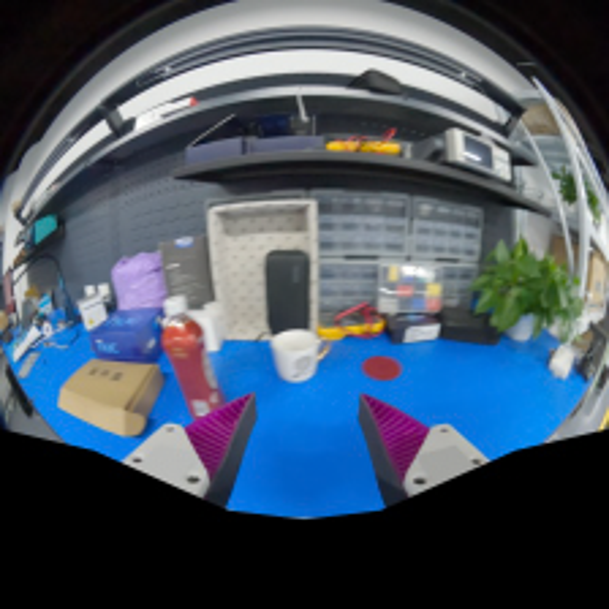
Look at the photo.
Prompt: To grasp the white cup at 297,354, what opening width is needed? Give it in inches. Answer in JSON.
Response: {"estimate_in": 3.3}

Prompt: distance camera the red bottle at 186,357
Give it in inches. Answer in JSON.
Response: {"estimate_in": 11.7}

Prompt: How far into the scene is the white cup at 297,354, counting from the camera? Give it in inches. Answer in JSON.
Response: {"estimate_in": 16.8}

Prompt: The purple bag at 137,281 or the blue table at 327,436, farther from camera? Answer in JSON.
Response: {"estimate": "purple bag"}

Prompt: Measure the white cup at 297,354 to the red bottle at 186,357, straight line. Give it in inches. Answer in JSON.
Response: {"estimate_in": 7.9}

